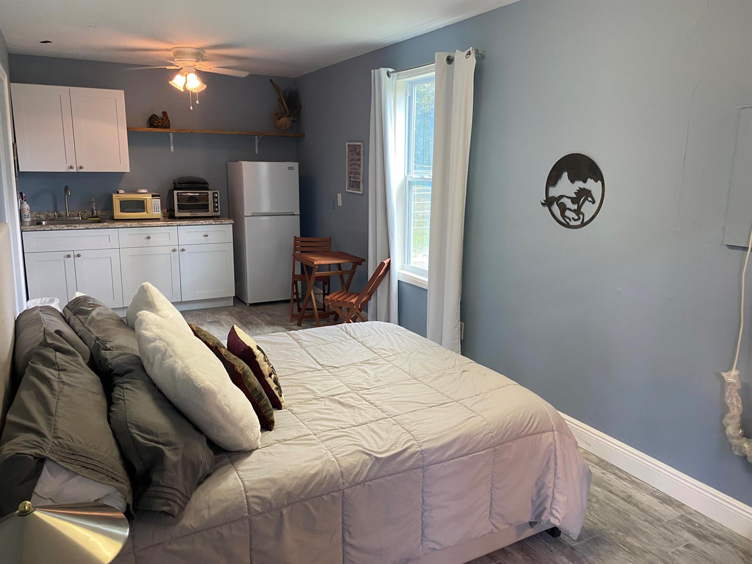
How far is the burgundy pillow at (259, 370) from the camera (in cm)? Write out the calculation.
Opposite edges: (229, 330), (283, 400)
Real size ≈ 35.5 cm
Size in pixels = √((283 − 229)² + (400 − 330)²) = 88 px
Focal length ≈ 560 px
Depth = focal length × real size / size in pixels = 560 × 35.5 / 88 = 225.9 cm
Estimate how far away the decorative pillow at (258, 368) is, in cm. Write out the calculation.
Opposite edges: (229, 330), (283, 400)
Real size ≈ 35.5 cm
Size in pixels = √((283 − 229)² + (400 − 330)²) = 88 px
Depth = focal length × real size / size in pixels = 560 × 35.5 / 88 = 225.9 cm
